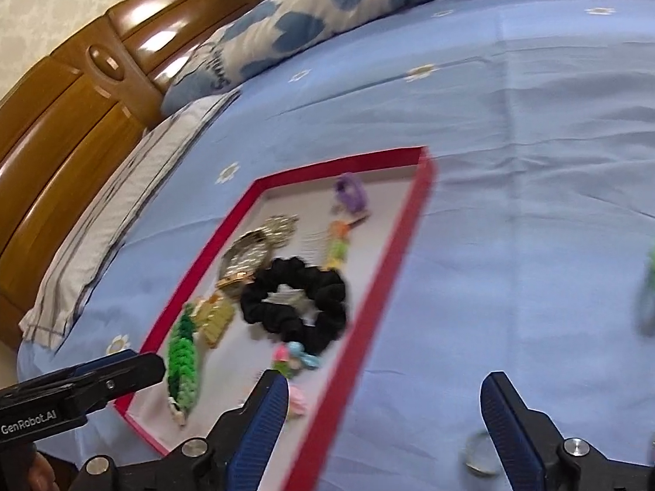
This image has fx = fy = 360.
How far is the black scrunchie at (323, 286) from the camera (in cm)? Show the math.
Real size ≈ 5.1 cm
Edge pixels: (280, 337), (313, 267)
Apparent size = √((313 - 280)² + (337 - 267)²) = 77 px
Distance from the camera = focal length × real size / apparent size = 360 × 5.1 / 77 = 23.8 cm
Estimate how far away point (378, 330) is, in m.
0.22
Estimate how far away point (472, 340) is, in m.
0.19
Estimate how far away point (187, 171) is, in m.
0.61
